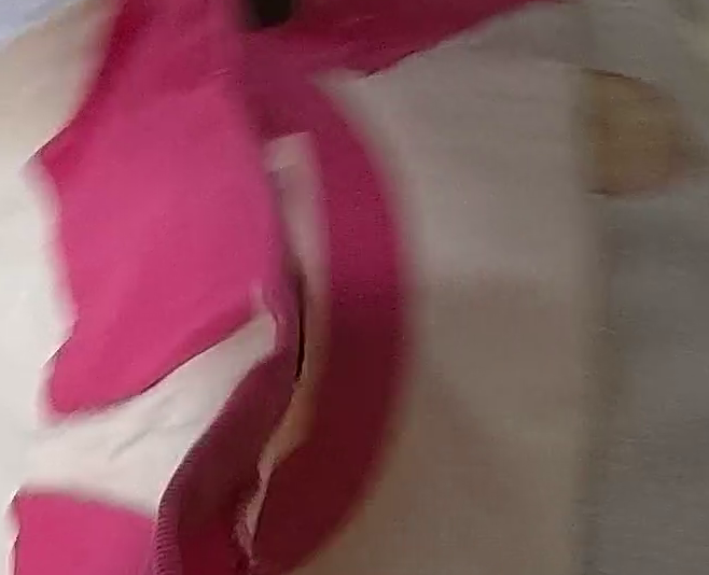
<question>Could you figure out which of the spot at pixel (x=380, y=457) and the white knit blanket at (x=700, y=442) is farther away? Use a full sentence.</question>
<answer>Given the spot at pixel (x=380, y=457) and the white knit blanket at (x=700, y=442), the farther one from the lens is the spot at pixel (x=380, y=457).</answer>
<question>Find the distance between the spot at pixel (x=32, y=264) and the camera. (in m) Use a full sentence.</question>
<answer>In this image, the depth of the spot at pixel (x=32, y=264) is roughly 0.287 m.</answer>
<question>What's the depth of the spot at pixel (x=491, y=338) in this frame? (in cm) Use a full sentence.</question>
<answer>The spot at pixel (x=491, y=338) lies at roughly 16.6 cm from the camera.</answer>
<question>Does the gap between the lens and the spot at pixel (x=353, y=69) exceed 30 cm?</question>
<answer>no</answer>
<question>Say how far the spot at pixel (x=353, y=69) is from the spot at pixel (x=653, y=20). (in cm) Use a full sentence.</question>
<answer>The straight-line distance between the spot at pixel (x=353, y=69) and the spot at pixel (x=653, y=20) is 10.5 cm.</answer>
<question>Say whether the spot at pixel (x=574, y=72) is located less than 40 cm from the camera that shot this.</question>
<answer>yes</answer>
